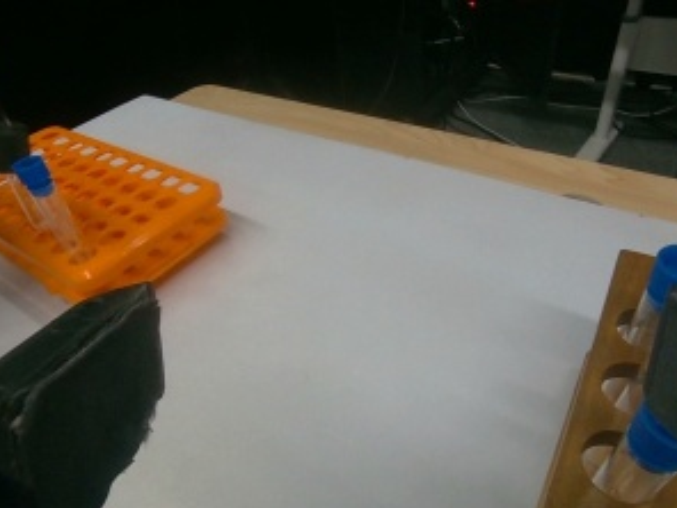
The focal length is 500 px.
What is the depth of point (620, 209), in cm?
40.5
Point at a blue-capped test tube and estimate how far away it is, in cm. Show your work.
Pixel: (30, 165)
Endpoints: (26, 159), (80, 259)
Span in pixels = sqrt((80 - 26)**2 + (259 - 159)**2) = 114 px
Physical span ~ 6.7 cm
Depth = focal length * physical span / span in pixels = 500 * 6.7 / 114 = 29.4 cm
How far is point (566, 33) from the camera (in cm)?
183.7
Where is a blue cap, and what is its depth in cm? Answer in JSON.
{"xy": [659, 451], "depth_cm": 11.8}
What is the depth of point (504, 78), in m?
2.059
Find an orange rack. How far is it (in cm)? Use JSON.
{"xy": [145, 207], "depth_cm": 35.2}
